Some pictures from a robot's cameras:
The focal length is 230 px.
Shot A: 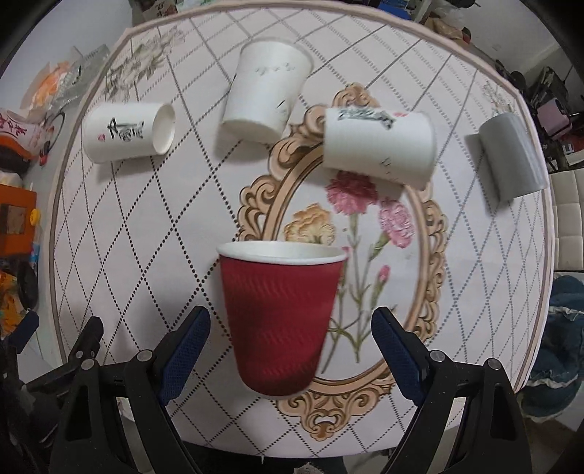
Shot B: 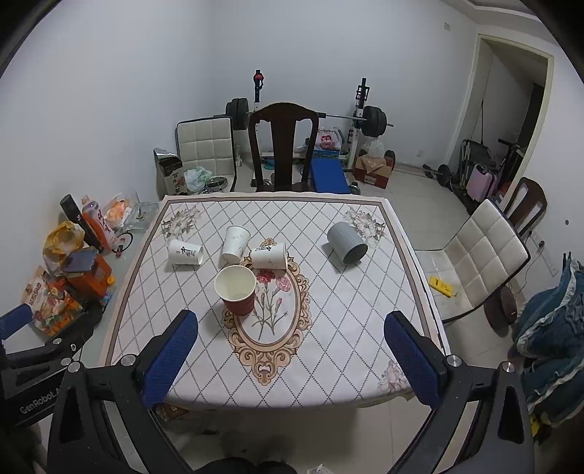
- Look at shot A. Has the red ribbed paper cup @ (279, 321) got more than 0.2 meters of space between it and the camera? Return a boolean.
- false
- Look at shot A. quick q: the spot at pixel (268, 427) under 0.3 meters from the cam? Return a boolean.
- true
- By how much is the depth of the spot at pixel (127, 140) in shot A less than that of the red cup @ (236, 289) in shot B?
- 0.321 meters
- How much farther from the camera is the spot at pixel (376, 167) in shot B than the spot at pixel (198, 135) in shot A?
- 1.872 meters
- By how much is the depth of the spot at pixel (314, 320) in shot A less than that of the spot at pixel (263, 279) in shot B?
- 0.473 meters
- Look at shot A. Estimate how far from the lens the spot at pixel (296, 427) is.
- 0.200 meters
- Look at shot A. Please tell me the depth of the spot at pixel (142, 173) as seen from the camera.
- 0.201 meters
